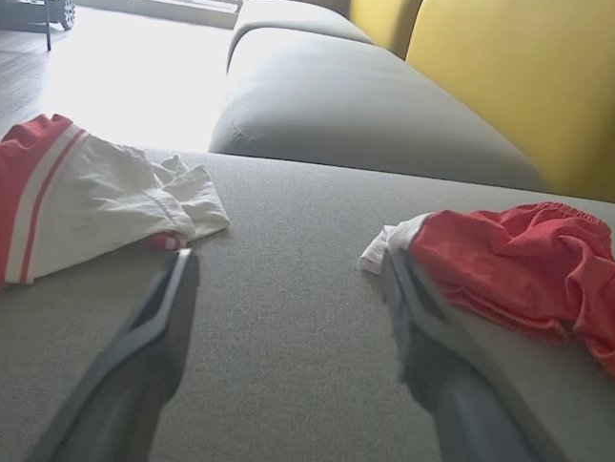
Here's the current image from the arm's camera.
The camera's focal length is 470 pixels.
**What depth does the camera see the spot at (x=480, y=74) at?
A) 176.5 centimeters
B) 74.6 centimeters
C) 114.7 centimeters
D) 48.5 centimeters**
C)

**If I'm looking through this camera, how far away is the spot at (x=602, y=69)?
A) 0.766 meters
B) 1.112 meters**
A)

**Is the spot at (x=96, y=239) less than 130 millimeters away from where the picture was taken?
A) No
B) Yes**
A)

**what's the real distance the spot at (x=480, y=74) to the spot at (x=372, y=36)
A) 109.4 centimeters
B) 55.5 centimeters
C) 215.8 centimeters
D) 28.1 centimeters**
A)

